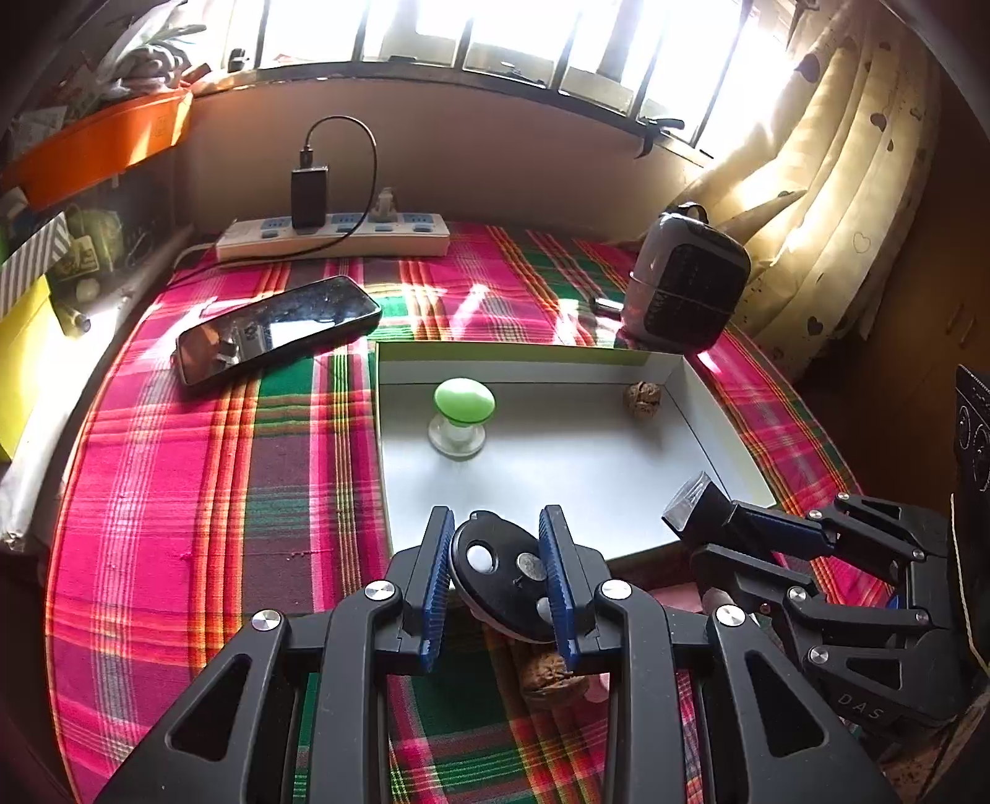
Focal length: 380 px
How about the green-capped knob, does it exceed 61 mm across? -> no
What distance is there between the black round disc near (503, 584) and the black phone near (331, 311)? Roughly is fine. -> ~243 mm
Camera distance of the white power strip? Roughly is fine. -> The depth is 362 mm.
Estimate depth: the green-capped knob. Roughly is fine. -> Close to 204 mm.
